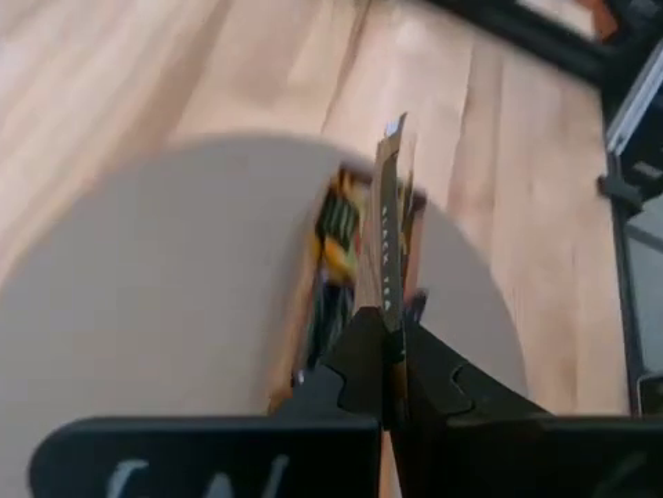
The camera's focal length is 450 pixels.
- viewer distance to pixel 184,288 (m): 0.305
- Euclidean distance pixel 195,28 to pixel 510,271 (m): 0.366
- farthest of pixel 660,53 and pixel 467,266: pixel 660,53
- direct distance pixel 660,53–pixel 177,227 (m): 0.576
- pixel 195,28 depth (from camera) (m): 0.416
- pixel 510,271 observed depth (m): 0.402
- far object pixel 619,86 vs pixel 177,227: pixel 619,86
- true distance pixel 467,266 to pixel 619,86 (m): 0.393
